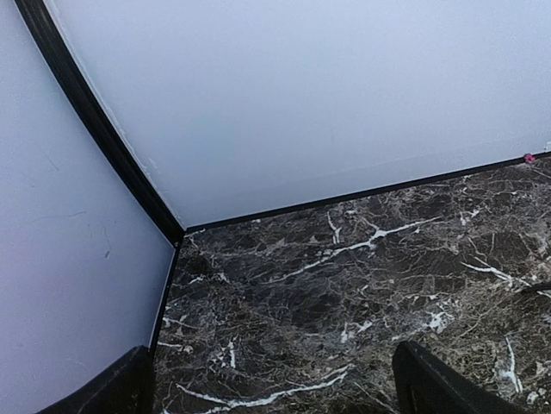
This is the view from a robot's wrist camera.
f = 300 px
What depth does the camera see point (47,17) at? about 29.7 cm
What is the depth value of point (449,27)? about 30.8 cm
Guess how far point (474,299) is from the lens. about 29.9 cm
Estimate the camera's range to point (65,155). about 37.4 cm
